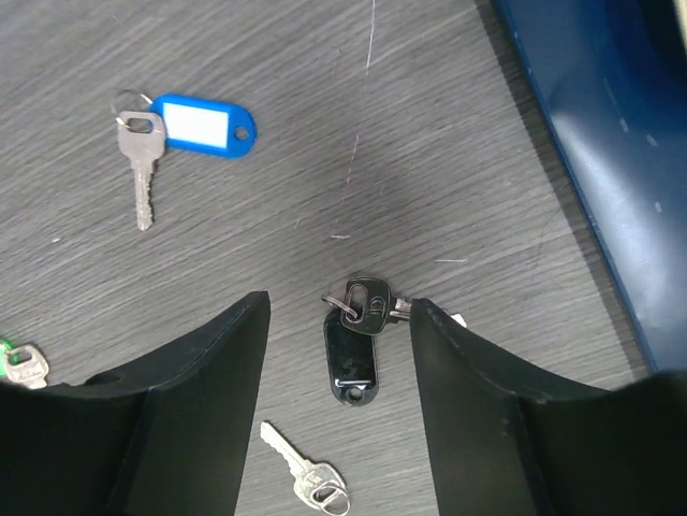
### If I crop a thin strip at a time from the left side, which of the black-tagged key at (x=351, y=360) or the blue-tagged key at (x=216, y=128) stays in the picture longer?
The black-tagged key.

### Cropping slivers off the image's lower edge, which object is lost sooner, the black-tagged key at (x=351, y=360) or the blue-tagged key at (x=216, y=128)?
The black-tagged key.

### To crop the blue-tagged key at (x=216, y=128) out of this picture while leaving the black-tagged key at (x=351, y=360) in, which edge, right or left, should the crop come from?
Left.

### With scissors working down from the picture's top, which of the blue-tagged key at (x=216, y=128) or the black-tagged key at (x=351, y=360) do they reach first?
The blue-tagged key.

